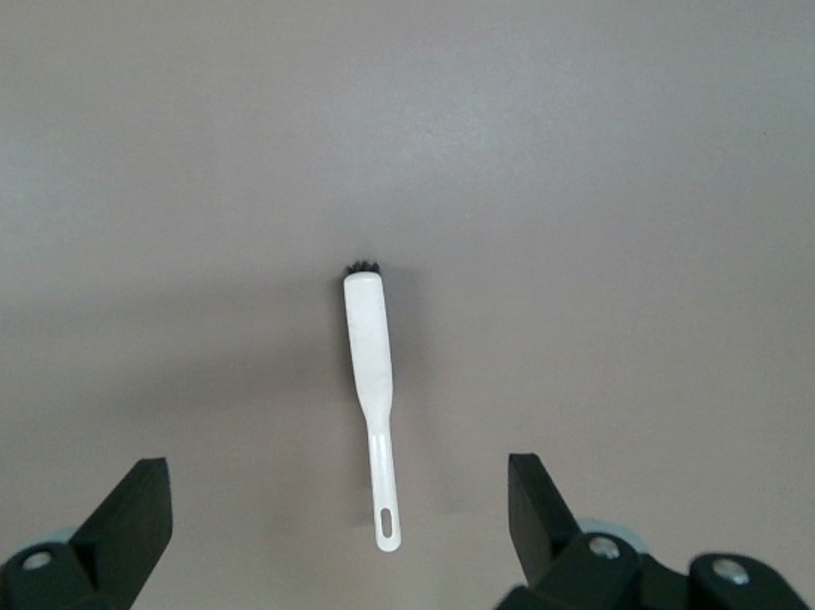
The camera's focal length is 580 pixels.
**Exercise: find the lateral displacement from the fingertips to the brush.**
0.3 cm right.

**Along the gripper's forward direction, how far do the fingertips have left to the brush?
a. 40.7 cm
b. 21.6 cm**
a

